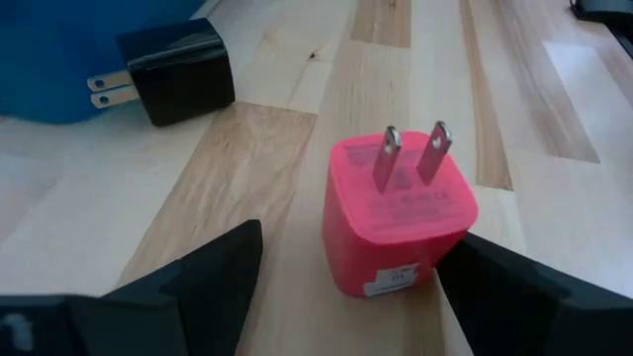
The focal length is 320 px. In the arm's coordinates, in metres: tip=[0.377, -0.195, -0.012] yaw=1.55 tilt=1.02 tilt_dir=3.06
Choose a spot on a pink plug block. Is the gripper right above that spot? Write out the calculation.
Pink plug block: pixel (398, 214)
Going straight down, the gripper lands at: (348, 236)
Error right in the picture ≈ 0.004 m
Error up in the picture ≈ -0.013 m (as if seen from straight overhead; perspective puts the point's pixel above the landing spot)
Picture right, in the arm's axes = (cos(yaw), sin(yaw)) = (cos(1.55), sin(1.55)) = (0.021, 1.000)
Picture up, in the arm's axes = (-sin(yaw), cos(yaw)) = (-1.000, 0.021)
Move = error right × picture right + error up × picture up = 0.004 × (0.021, 1.000) + (-0.013) × (-1.000, 0.021) = (0.013, 0.004) m
Target = tip + move = (0.377, -0.195) + (0.013, 0.004) = (0.390, -0.191) m
Distance to move = √(0.013² + 0.004²) = 0.014 m
Lined up (within 0.02 m)? 0.014 < 0.02, so yes
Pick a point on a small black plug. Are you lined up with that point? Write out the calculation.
Small black plug: pixel (178, 72)
Going straight down, the gripper lands at: (348, 236)
Error right in the picture ≈ -0.067 m
Error up in the picture ≈ 0.059 m
Picture right, in the arm's axes = (cos(yaw), sin(yaw)) = (cos(1.55), sin(1.55)) = (0.021, 1.000)
Picture up, in the arm's axes = (-sin(yaw), cos(yaw)) = (-1.000, 0.021)
Move = error right × picture right + error up × picture up = -0.067 × (0.021, 1.000) + 0.059 × (-1.000, 0.021) = (-0.060, -0.066) m
Target = tip + move = (0.377, -0.195) + (-0.060, -0.066) = (0.317, -0.261) m
Distance to move = √((-0.060)² + (-0.066)²) = 0.089 m
Lined up (within 0.02 m)? 0.089 ≥ 0.02, so no
